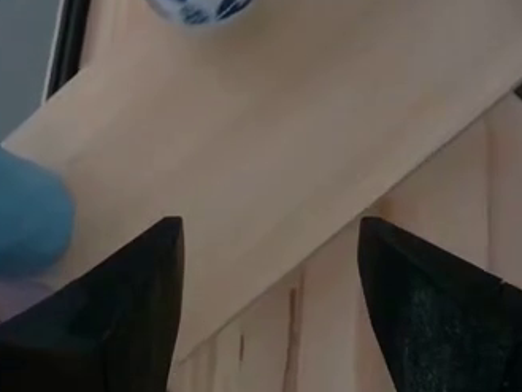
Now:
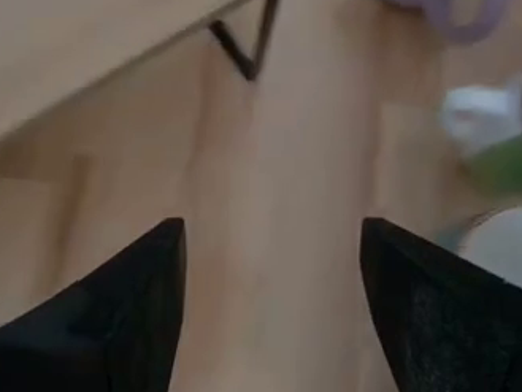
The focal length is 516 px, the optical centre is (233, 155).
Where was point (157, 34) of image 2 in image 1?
[493, 91]
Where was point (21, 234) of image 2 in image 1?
[342, 277]
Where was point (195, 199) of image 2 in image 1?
[502, 230]
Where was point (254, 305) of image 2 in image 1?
out of view
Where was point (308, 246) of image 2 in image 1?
out of view
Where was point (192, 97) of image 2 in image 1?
[477, 132]
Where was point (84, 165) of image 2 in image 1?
[386, 210]
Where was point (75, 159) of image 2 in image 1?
[377, 206]
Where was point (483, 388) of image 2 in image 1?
on the gripper
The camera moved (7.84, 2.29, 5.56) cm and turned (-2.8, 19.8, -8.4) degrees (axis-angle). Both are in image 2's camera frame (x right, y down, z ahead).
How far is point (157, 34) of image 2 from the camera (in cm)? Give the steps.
In image 1: (493, 91)
Lens distortion: small
Corrected for the turn = (493, 91) rotated by (2.8, -19.8, 8.4) degrees = (305, 96)
Parallax in x = 305 - 157 = 148 px
Pixels from centre = 305 - 233 = 72 px
Depth = (focal length × move right - pixels from centre × move ahead) / parallax = (516 × 7.84 - 72 × 5.56) / 148 = (4045.44 - 400.32) / 148 = 3645.12 / 148 = 24.6 cm
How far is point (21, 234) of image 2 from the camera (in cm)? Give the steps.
In image 1: (342, 277)
Lens distortion: small
Corrected for the turn = (342, 277) rotated by (2.8, -19.8, 8.4) degrees = (145, 251)
Parallax in x = 145 - 21 = 124 px
Pixels from centre = 145 - 233 = -88 px
Depth = (focal length × move right - pixels from centre × move ahead) / parallax = (516 × 7.84 - (-88) × 5.56) / 124 = (4045.44 - (-489.28)) / 124 = 4534.72 / 124 = 36.6 cm
